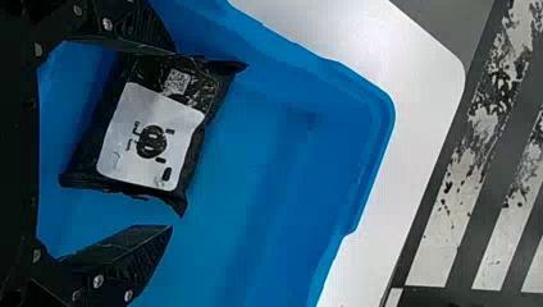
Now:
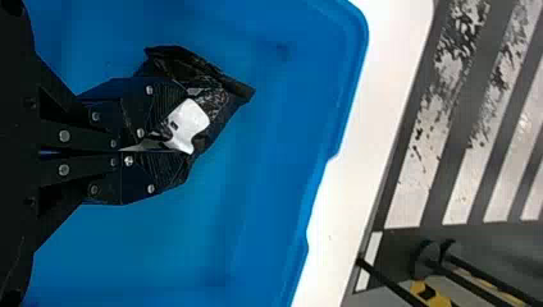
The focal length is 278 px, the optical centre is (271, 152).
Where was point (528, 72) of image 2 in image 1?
out of view
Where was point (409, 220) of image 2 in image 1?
[433, 279]
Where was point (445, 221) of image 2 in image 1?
[475, 286]
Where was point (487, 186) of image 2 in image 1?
[526, 251]
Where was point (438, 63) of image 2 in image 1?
[472, 116]
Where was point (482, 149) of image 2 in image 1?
[519, 209]
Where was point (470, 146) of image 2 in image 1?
[506, 205]
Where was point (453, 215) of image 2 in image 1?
[486, 280]
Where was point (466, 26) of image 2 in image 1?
[503, 82]
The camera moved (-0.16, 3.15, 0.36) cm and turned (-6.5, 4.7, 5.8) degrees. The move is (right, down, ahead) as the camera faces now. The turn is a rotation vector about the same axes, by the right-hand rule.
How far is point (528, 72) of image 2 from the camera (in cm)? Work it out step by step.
Same point in image 1: out of view, so can't triangulate
Depth ~ 224.5 cm
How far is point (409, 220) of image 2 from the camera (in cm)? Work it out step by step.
Same point in image 1: (433, 279)
Lens distortion: small
Corrected for the turn = (433, 279) rotated by (6.5, -4.7, -5.8) degrees = (408, 224)
Parallax in y = 224 - 220 = 4 px, too small to triangulate
Depth ~ 189.5 cm
